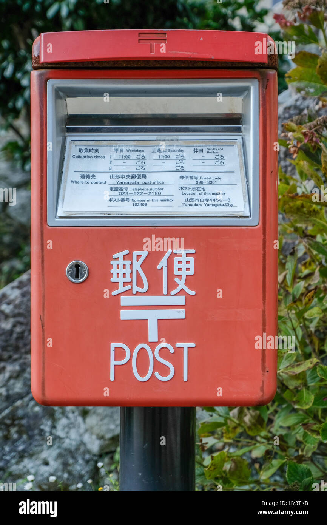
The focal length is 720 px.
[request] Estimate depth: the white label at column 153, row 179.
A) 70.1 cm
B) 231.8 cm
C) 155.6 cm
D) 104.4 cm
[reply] D
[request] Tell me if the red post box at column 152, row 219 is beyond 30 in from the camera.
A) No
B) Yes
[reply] B
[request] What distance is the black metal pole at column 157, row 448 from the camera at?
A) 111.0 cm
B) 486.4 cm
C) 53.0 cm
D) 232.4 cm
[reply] A
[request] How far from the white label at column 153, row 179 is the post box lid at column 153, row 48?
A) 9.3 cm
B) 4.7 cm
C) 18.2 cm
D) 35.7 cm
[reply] C
